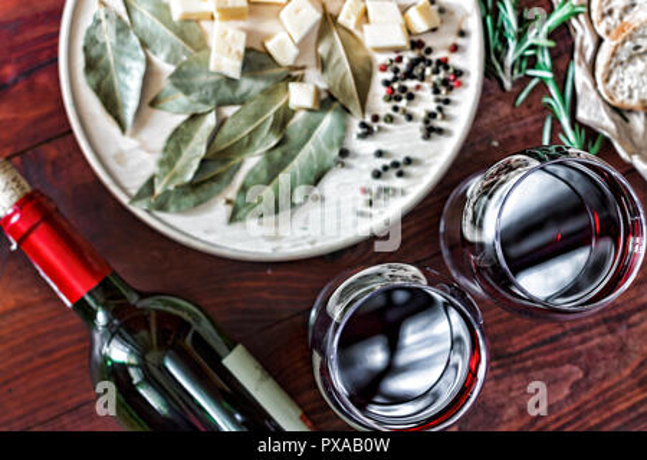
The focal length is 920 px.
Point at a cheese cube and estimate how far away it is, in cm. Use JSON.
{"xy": [227, 51], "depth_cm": 49.0}
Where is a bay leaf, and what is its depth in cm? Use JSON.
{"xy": [296, 157], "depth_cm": 50.1}
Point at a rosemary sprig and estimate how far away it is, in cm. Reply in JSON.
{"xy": [558, 104], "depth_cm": 51.0}
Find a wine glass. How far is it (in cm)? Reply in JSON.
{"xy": [397, 348], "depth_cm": 45.9}
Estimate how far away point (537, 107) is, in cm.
52.0
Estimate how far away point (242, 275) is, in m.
0.513
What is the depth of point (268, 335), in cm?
51.5
